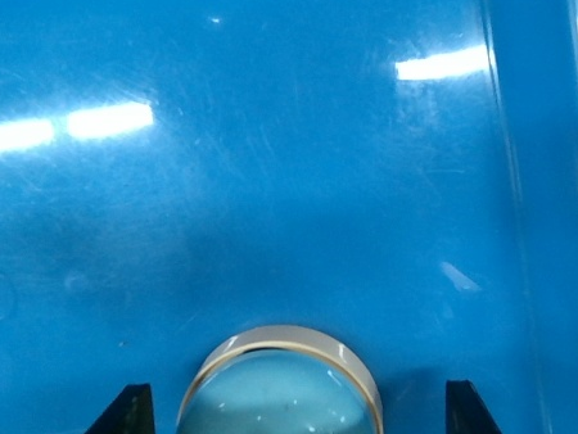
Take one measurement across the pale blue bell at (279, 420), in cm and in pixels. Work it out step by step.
Actual size ~ 6.0 cm
Opposite edges: (177, 420), (382, 420)
Apparent size = 382 - 177 = 205 px
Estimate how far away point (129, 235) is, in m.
0.158
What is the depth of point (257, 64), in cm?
15.1
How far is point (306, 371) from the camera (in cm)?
14.2
